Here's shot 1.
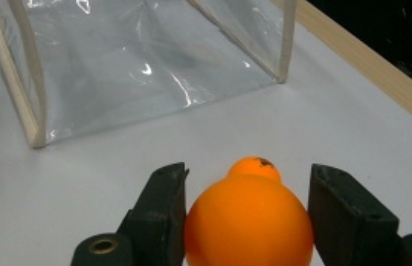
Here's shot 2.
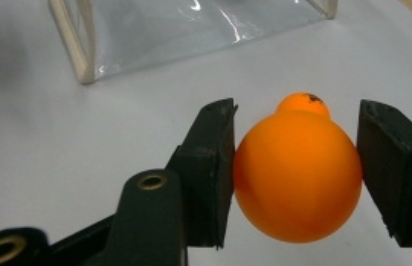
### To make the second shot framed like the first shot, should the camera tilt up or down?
Up

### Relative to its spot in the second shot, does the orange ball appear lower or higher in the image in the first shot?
Lower

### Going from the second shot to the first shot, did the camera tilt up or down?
Up

